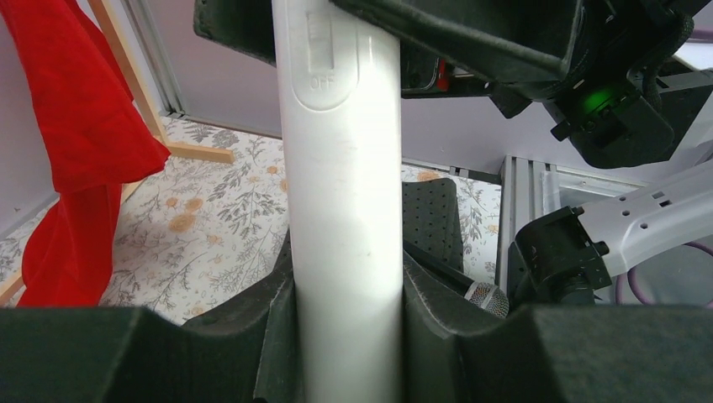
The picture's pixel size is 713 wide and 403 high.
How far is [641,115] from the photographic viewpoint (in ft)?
0.656

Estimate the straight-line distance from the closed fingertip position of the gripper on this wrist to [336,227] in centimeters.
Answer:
5.6

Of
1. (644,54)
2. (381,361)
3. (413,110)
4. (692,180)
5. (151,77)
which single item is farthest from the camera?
(151,77)

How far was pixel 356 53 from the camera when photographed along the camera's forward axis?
0.285 ft

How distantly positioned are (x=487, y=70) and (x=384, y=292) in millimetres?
69

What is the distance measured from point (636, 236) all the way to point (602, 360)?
0.372 meters

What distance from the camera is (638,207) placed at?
0.330 metres

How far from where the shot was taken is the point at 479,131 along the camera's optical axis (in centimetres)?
66.1

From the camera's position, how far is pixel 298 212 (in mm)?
99

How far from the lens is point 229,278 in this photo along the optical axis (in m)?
0.489

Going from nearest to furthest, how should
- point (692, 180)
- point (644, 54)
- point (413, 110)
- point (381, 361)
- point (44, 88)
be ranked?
point (381, 361) → point (644, 54) → point (44, 88) → point (692, 180) → point (413, 110)

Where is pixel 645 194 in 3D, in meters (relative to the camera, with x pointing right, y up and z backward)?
(0.269, 0.010, -0.334)

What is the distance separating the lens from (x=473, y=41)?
0.091 metres

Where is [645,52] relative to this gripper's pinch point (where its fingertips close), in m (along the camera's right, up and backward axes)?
(0.156, 0.101, -0.042)

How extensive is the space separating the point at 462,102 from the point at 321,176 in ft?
1.961

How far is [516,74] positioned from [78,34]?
1.082ft

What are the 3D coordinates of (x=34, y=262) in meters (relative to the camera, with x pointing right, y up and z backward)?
(-0.388, -0.068, -0.427)

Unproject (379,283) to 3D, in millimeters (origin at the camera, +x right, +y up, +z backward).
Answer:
(6, -22, -100)

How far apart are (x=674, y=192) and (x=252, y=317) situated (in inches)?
15.53

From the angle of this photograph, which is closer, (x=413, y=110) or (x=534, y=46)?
(x=534, y=46)

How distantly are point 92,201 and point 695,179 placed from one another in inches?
21.72

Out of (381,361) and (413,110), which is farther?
(413,110)

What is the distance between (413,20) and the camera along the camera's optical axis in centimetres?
8.3

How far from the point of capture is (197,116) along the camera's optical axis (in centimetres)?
82.8

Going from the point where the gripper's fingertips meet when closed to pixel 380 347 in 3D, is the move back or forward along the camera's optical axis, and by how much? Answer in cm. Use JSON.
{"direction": "back", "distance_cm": 4.6}

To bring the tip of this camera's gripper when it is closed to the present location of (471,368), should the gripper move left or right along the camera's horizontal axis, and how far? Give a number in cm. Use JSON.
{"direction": "right", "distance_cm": 1.8}

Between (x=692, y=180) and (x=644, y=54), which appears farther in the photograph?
(x=692, y=180)
